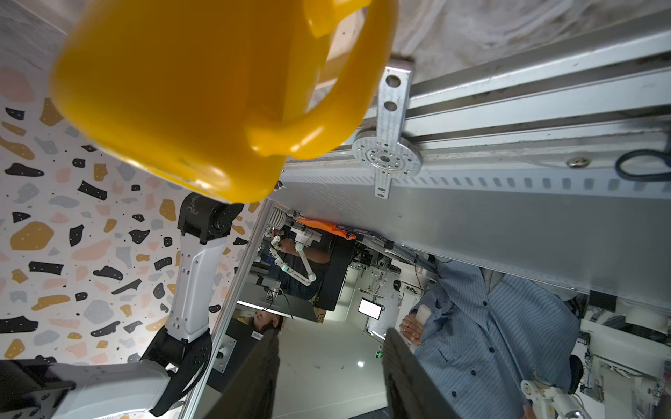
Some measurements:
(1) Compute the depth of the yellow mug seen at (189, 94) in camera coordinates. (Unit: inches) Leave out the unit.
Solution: 3
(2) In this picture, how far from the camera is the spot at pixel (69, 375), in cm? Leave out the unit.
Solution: 30
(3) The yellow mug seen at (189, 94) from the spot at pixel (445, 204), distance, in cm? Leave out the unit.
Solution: 28
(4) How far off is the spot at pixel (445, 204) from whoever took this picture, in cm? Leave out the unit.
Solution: 29
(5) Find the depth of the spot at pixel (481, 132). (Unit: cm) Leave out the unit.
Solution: 16
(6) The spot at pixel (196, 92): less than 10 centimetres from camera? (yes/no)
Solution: Yes
